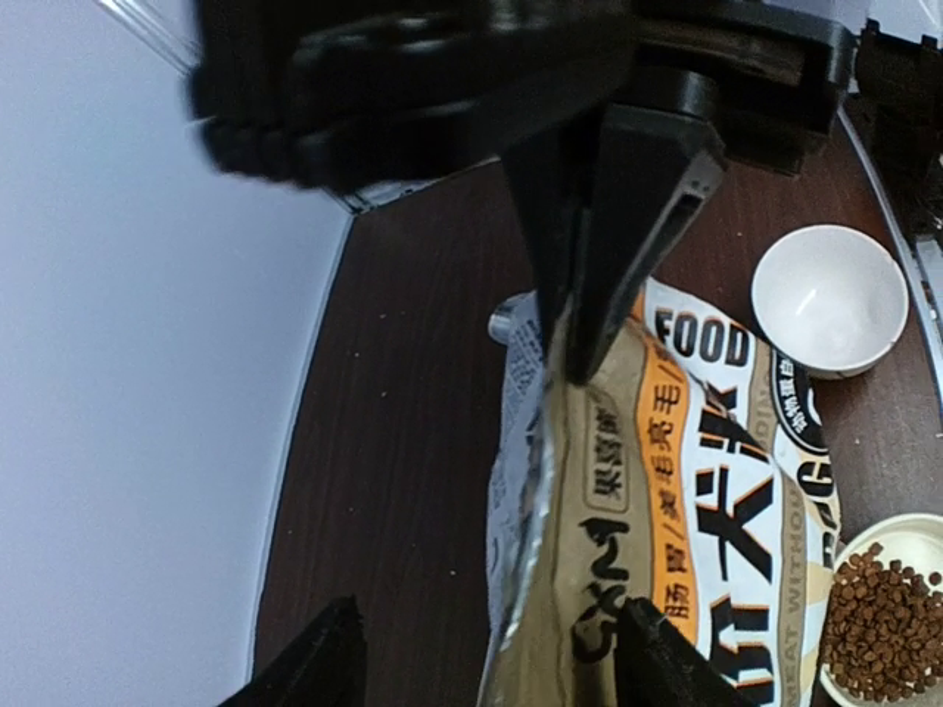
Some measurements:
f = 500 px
Q: If I want the fingers aimed exactly at the white bowl near [830, 290], how do I shift them without going forward?
[1] 26.8cm to the left, 1.0cm up
[2] 26.8cm to the right, 1.0cm up
A: 2
Q: tcp to the white bowl near [830, 290] along the approach axis, how far
[1] 25.8cm
[2] 13.3cm
A: 1
